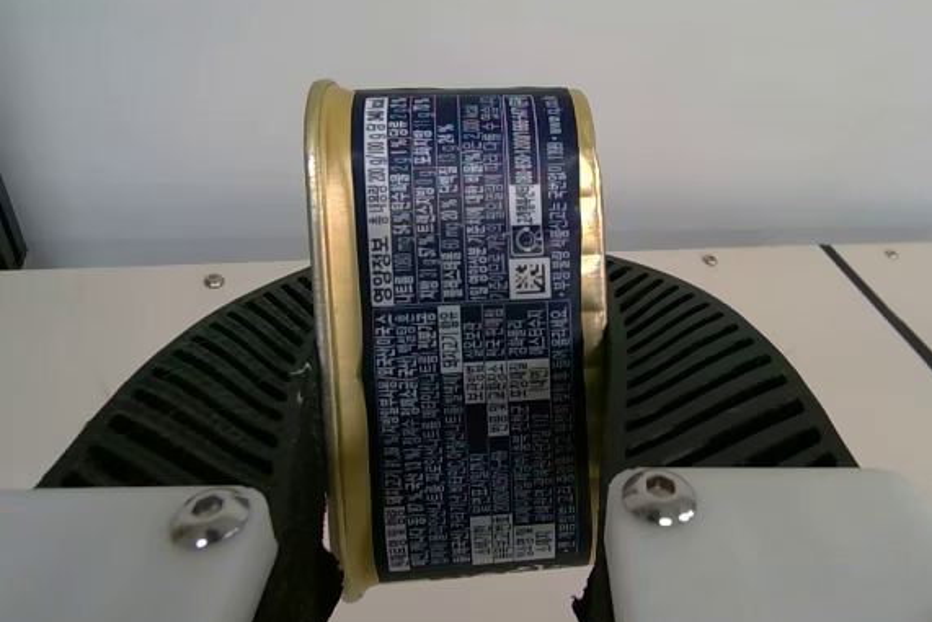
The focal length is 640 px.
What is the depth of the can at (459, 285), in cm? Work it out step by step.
True size ≈ 8.1 cm
Opposite edges: (447, 90), (478, 572)
Apparent size = √((478 − 447)² + (572 − 90)²) = 483 px
Depth = focal length × true size / apparent size = 640 × 8.1 / 483 = 10.7 cm
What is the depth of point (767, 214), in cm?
66.9
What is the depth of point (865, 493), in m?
0.069
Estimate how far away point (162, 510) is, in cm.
6.6
